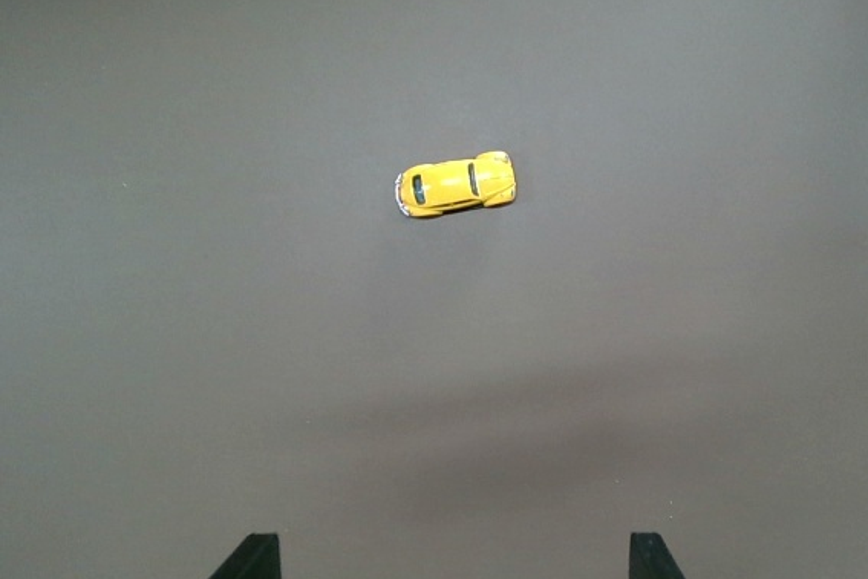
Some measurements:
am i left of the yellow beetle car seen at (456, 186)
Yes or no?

No.

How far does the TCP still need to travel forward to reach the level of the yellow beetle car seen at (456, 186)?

About 37.7cm.

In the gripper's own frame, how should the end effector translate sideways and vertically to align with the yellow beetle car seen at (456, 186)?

2.4cm left; 14.9cm up.

